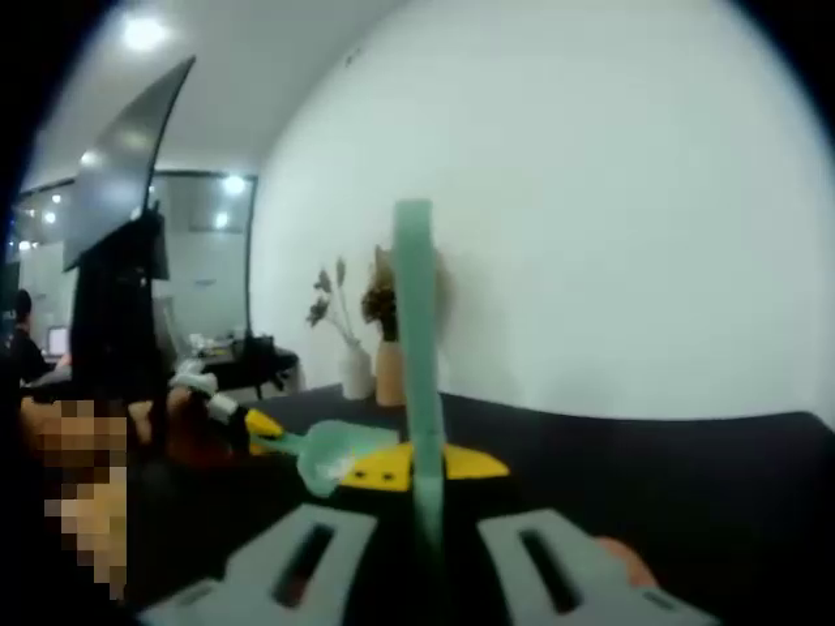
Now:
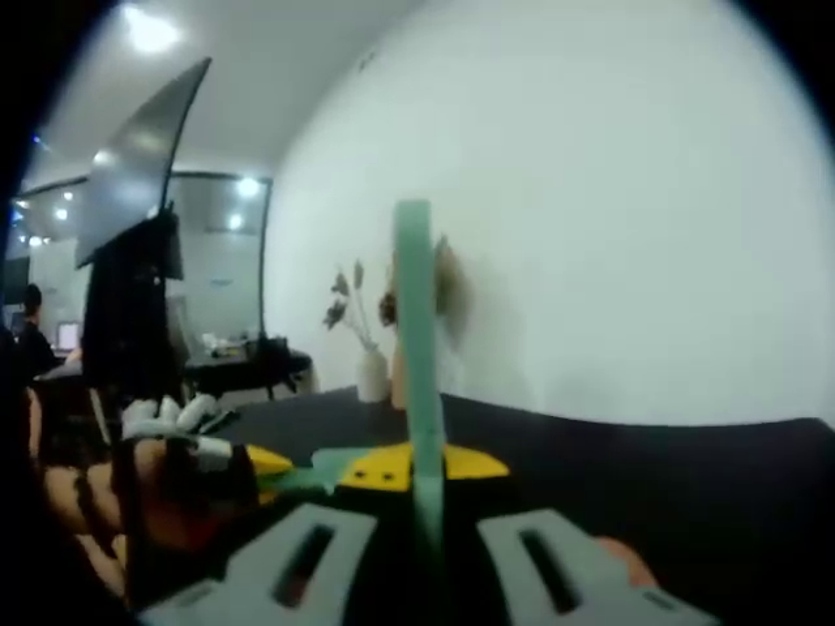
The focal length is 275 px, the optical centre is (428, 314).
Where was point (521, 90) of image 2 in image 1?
[505, 84]
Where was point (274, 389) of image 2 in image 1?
[262, 387]
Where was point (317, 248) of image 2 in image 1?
[302, 245]
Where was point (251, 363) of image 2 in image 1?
[237, 362]
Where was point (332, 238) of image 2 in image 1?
[316, 234]
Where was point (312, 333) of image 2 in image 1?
[296, 330]
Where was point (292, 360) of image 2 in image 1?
[279, 358]
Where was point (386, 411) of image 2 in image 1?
[371, 408]
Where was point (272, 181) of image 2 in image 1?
[257, 179]
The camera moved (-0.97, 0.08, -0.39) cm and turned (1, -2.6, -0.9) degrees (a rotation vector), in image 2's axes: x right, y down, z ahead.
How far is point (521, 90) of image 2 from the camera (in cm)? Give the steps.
Same point in image 1: (505, 84)
Lens distortion: too large to triangulate
Depth: about 45.9 cm
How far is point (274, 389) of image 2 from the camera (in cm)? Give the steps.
Same point in image 1: (262, 387)
Lens distortion: too large to triangulate
Depth: about 187.7 cm
